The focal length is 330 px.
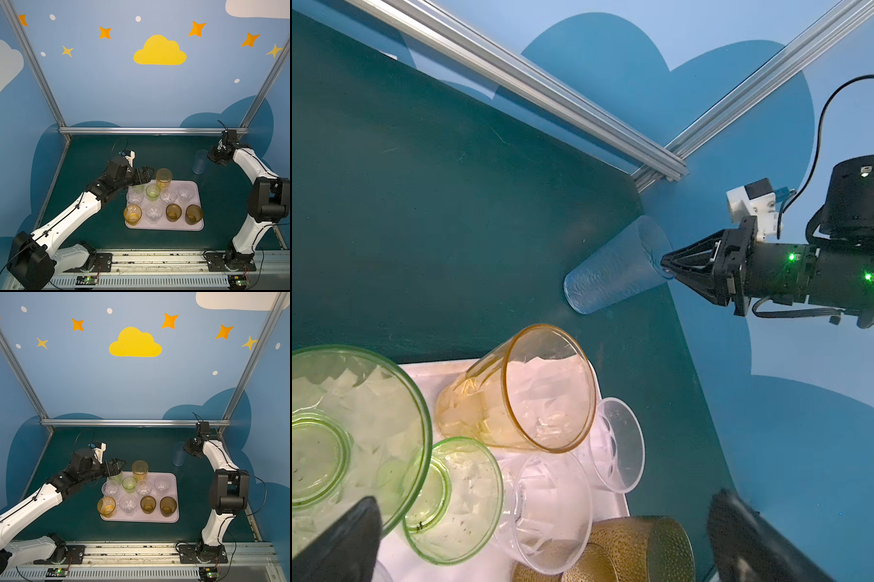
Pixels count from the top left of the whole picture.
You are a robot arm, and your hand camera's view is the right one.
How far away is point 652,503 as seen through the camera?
0.46m

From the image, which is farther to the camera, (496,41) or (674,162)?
(674,162)

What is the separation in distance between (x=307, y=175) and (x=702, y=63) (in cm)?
57.0

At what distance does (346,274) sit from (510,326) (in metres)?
0.17

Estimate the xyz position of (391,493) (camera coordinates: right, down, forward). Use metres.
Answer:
(-0.089, 0.088, 0.138)

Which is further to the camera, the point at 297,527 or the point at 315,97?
the point at 315,97

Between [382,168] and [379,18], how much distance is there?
136 millimetres

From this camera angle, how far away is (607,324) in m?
0.52

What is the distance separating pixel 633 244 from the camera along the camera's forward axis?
387mm

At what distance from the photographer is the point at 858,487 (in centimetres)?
54.3

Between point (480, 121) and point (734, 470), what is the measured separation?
718mm

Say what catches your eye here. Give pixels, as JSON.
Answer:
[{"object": "tall amber glass", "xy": [528, 393]}, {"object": "tall green glass", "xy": [307, 453]}]

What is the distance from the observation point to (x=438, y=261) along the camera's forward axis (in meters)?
0.33

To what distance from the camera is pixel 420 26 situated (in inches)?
13.48

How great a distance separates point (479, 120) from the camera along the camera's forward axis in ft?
1.49

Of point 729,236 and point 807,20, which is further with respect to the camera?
point 807,20

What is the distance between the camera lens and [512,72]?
0.42 metres

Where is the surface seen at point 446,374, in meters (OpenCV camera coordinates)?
(-0.133, 0.076, 0.297)
